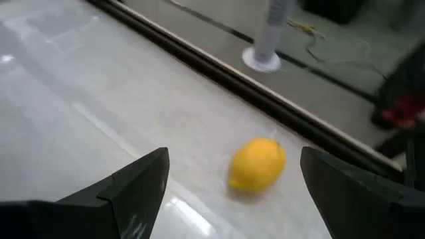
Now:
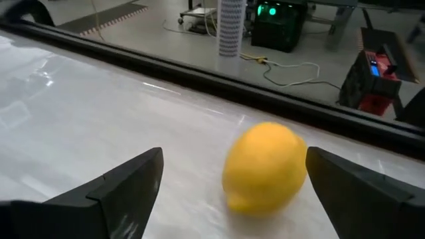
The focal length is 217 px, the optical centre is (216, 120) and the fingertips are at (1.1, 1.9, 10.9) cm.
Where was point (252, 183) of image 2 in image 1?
[245, 177]
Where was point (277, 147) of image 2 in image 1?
[264, 159]
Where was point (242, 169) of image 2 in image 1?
[241, 167]
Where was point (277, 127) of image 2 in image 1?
[270, 145]
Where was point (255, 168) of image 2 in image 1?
[248, 168]
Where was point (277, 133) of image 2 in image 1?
[267, 147]
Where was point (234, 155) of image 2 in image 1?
[238, 156]
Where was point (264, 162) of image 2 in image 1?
[254, 166]
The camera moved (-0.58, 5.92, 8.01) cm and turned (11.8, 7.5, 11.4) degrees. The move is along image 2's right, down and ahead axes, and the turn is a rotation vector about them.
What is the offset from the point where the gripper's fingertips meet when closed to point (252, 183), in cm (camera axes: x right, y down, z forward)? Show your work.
Match in image 1: (245, 177)
Lens distortion: small
Without the rotation = (245, 177) rotated by (-11.8, -7.5, -11.4) degrees = (234, 222)
Parallax in y = 222 − 183 = 39 px
Pixels from centre = 222 − 120 = 102 px
Depth = (focal length × move down − pixels from centre × move ahead) ÷ parallax = (217 × 5.92 − 102 × 8.01) ÷ 39 = (1284.64 − 817.02) ÷ 39 = 467.62 ÷ 39 = 12.0 cm
Right of the camera = (x − centre x) × depth ÷ focal length = (252 − 216) × 12.0 ÷ 217 = 2.0 cm
Down from the camera = (y − centre y) × depth ÷ focal length = (183 − 120) × 12.0 ÷ 217 = 3.5 cm
Offset = (right, down, depth) − fingertips = (2.0, 3.5, 12.0) − (1.1, 1.9, 10.9) = (0.9, 1.6, 1.1) cm
Between the fingers? no
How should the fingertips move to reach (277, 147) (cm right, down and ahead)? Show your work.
Match in image 1: (264, 159)
Lens distortion: small
Without the rotation = (264, 159) rotated by (-11.8, -7.5, -11.4) degrees = (248, 198)
Parallax in y = 198 − 147 = 51 px
Pixels from centre = 198 − 120 = 78 px
Depth = (focal length × move down − pixels from centre × move ahead) ÷ parallax = (217 × 5.92 − 78 × 8.01) ÷ 51 = (1284.64 − 624.78) ÷ 51 = 659.86 ÷ 51 = 12.9 cm
Right of the camera = (x − centre x) × depth ÷ focal length = (277 − 216) × 12.9 ÷ 217 = 3.6 cm
Down from the camera = (y − centre y) × depth ÷ focal length = (147 − 120) × 12.9 ÷ 217 = 1.6 cm
Offset = (right, down, depth) − fingertips = (3.6, 1.6, 12.9) − (1.1, 1.9, 10.9) = (2.5, -0.3, 2.0) cm
Between the fingers? no
